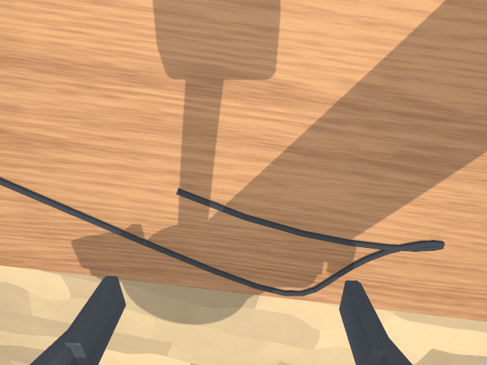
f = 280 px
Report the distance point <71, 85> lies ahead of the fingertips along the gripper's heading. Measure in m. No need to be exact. 0.04 m
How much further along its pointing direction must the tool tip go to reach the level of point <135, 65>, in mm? 43 mm
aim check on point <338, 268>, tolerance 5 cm no
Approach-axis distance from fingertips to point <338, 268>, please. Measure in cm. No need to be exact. 5 cm
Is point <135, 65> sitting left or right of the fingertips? left
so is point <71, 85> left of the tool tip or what yes
